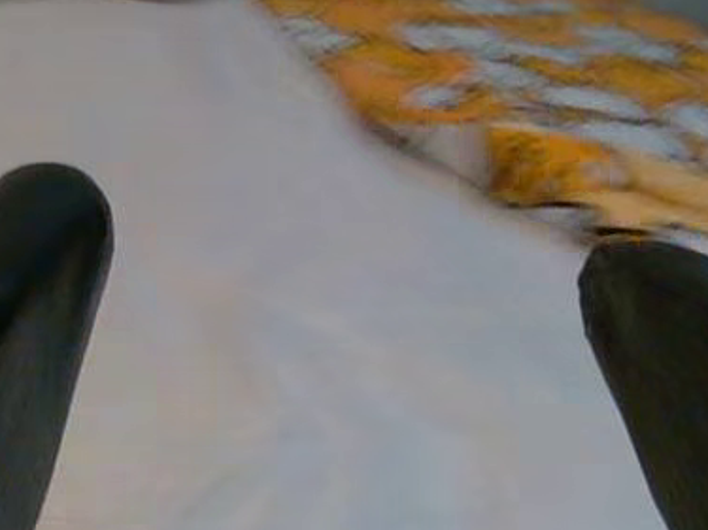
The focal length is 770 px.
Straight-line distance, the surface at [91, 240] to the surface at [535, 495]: 0.353 m.
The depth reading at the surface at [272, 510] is 0.363 m.
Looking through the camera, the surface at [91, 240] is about 0.092 m away.
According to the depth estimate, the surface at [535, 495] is 0.403 m from the camera.
